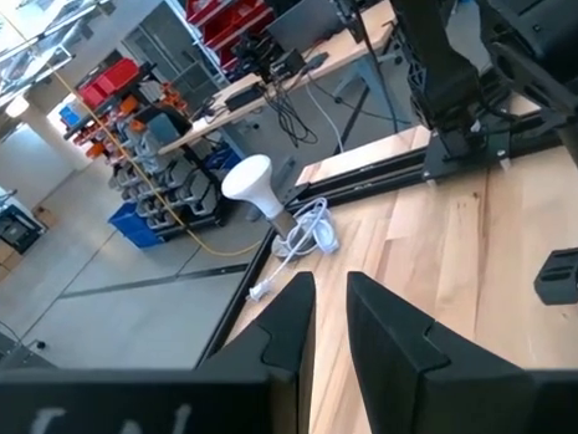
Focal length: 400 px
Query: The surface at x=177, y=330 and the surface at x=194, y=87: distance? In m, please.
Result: 3.03 metres
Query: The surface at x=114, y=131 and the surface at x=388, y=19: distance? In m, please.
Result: 2.06 metres
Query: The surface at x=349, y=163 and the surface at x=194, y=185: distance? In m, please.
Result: 2.52 metres
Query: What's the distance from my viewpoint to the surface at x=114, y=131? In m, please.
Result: 2.92 metres
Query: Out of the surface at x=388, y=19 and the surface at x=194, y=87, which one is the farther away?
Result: the surface at x=194, y=87
